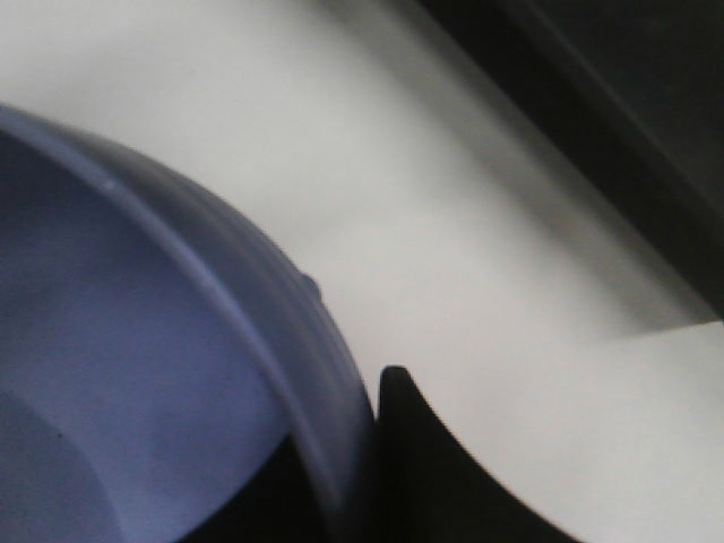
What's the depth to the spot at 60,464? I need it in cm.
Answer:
Roughly 15.1 cm from the viewpoint.
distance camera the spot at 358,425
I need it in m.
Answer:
It's about 0.092 m away.
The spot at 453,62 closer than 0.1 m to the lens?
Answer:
no
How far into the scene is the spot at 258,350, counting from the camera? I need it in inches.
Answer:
It's roughly 3.0 in from the lens.
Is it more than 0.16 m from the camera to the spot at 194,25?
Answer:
yes
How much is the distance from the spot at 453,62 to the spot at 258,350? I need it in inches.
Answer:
Around 8.6 in.
